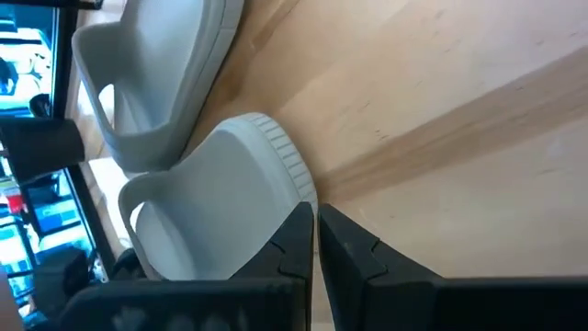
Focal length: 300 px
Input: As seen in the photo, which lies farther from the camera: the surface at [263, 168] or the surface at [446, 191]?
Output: surface at [263, 168]
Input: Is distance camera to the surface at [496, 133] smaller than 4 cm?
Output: no
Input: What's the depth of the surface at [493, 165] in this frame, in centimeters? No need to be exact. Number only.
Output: 11
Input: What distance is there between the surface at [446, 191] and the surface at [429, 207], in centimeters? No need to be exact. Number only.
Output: 1
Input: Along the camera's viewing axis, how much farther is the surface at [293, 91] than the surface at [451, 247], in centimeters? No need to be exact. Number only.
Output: 4
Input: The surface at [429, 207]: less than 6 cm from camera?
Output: no
